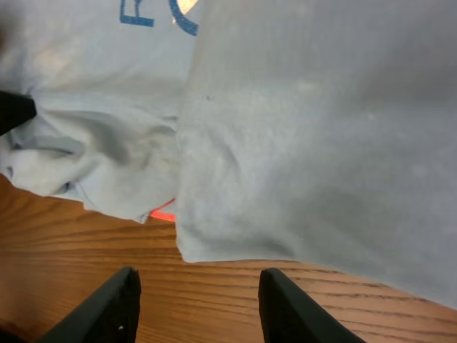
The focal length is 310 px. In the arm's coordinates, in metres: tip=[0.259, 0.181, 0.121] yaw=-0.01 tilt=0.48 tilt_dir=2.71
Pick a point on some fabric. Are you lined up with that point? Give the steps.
Fabric: at (341, 130)
Where the gripper would land: (276, 188)
Error right in the image: about 0.034 m
Error up in the image: about 0.038 m
Image right, in the arm's axes = (cos(yaw), sin(yaw)) = (cos(-0.01), sin(-0.01)) = (1.000, -0.010)
Image up, in the arm's axes = (-sin(yaw), cos(yaw)) = (0.010, 1.000)
Move = error right * image right + error up * image up = 0.034 * (1.000, -0.010) + 0.038 * (0.010, 1.000) = (0.034, 0.038) m
New position = tip + move = (0.259, 0.181) + (0.034, 0.038) = (0.293, 0.219) m
Distance to move = sqrt(0.034^2 + 0.038^2) = 0.051 m
Lined up (within 0.02 m)? 0.051 >= 0.02, so no
